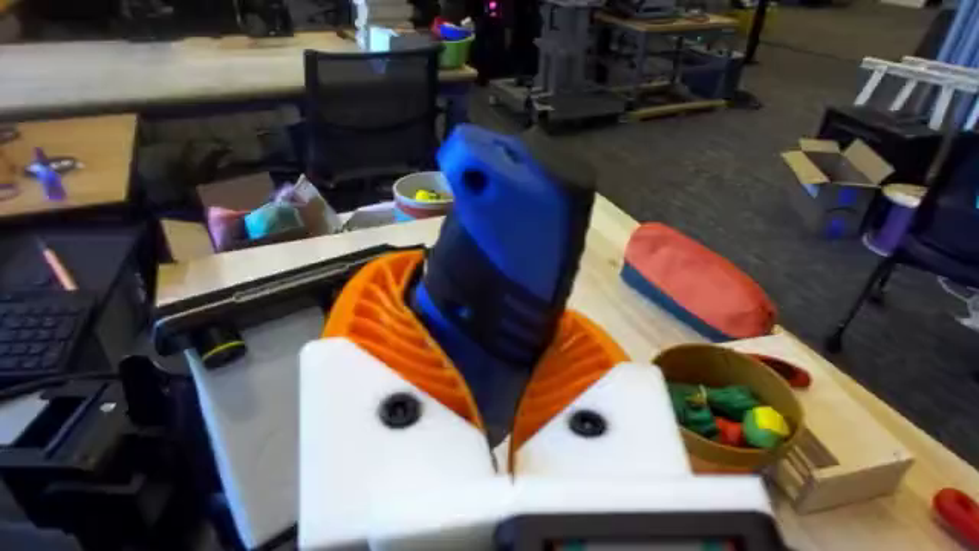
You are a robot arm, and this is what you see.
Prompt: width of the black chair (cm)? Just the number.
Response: 46

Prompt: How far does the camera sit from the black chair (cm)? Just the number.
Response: 192

